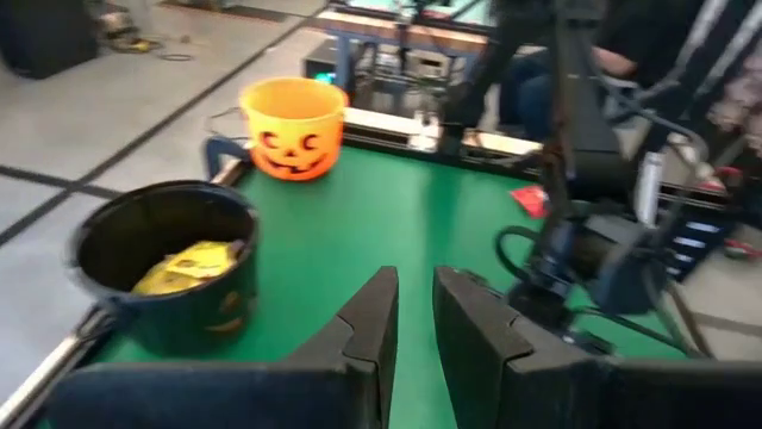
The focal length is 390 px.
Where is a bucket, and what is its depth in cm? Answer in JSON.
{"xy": [292, 106], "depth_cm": 72.9}
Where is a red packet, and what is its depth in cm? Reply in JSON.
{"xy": [530, 196], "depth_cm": 72.3}
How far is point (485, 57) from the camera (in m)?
0.60
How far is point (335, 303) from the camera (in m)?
0.51
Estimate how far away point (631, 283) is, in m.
0.32
